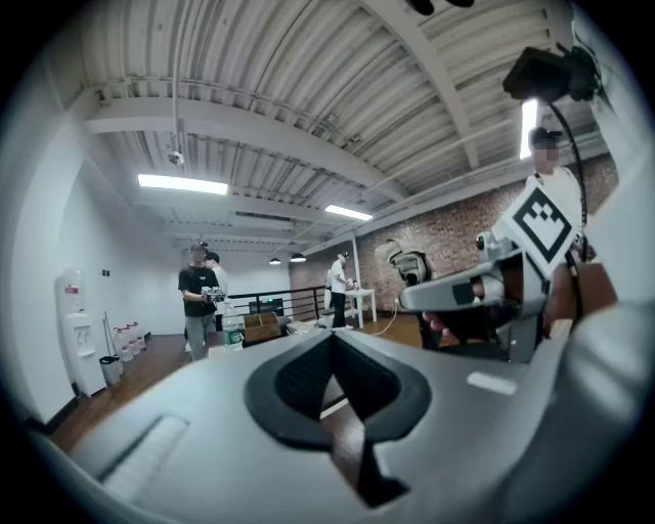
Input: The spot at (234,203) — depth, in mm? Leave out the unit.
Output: 2745
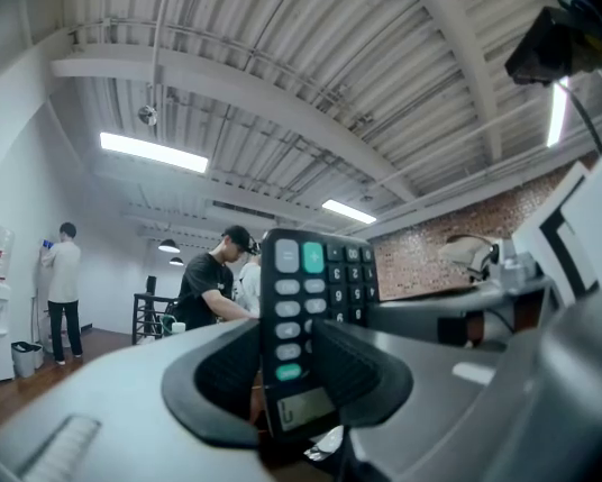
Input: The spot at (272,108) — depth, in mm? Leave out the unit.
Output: 1221
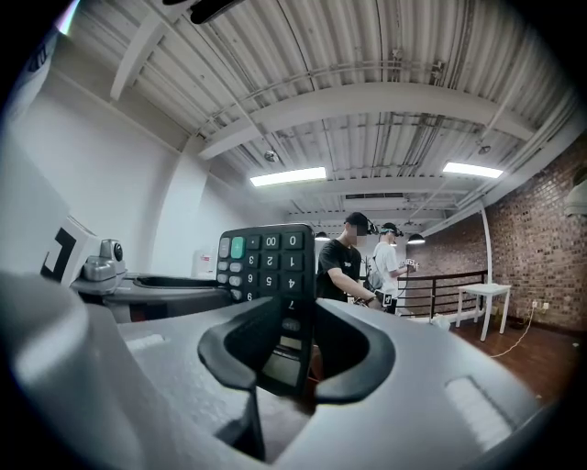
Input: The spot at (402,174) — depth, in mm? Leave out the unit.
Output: 2354
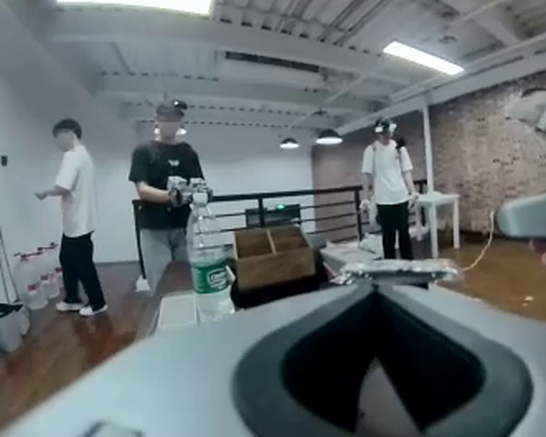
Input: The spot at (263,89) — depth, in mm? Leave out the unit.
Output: 4471
